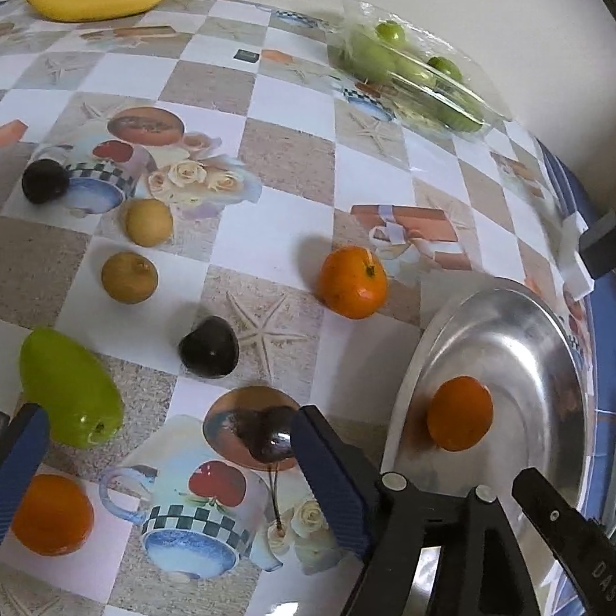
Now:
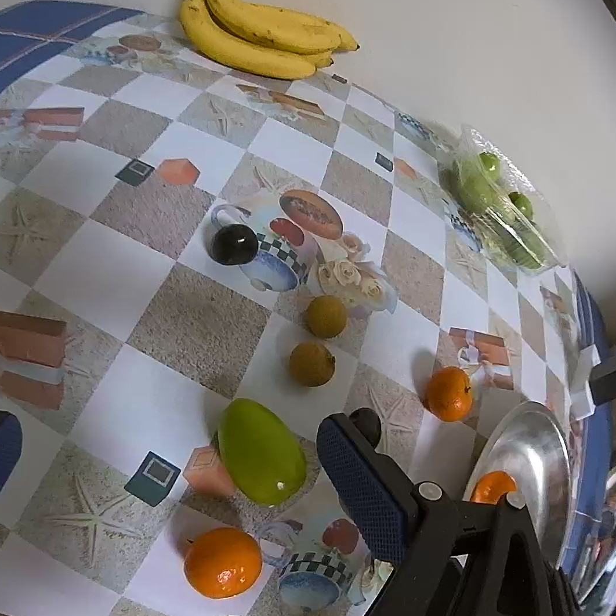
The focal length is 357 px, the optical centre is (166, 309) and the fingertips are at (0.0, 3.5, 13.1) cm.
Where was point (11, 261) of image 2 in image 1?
out of view
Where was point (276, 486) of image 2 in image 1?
[80, 421]
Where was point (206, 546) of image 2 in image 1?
[29, 496]
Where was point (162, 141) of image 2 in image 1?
out of view
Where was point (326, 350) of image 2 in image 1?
[139, 258]
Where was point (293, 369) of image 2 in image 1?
[107, 289]
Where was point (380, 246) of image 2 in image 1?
[237, 136]
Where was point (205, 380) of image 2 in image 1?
[23, 321]
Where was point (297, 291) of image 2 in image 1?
[123, 207]
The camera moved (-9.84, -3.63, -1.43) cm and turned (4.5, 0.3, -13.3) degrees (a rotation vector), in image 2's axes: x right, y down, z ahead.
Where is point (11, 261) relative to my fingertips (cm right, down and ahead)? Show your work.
Match in image 1: out of view, so can't triangulate
Estimated depth ≈ 21.1 cm
Right of the camera ≈ -9.9 cm
Down from the camera ≈ -3.0 cm
From the fingertips = (right, down, depth) − fingertips = (-9.9, -3.0, 21.1) − (0.0, 3.5, 13.1) = (-9.9, -6.5, 8.0) cm
Is that point where the fingertips would close? no
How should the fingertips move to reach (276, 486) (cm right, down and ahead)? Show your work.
Match in image 1: (80, 421)
Lens distortion: too large to triangulate
Estimated depth ≈ 14.2 cm
Right of the camera ≈ 5.0 cm
Down from the camera ≈ 8.1 cm
From the fingertips = (right, down, depth) − fingertips = (5.0, 8.1, 14.2) − (0.0, 3.5, 13.1) = (5.0, 4.6, 1.1) cm
Is that point where the fingertips would close? no
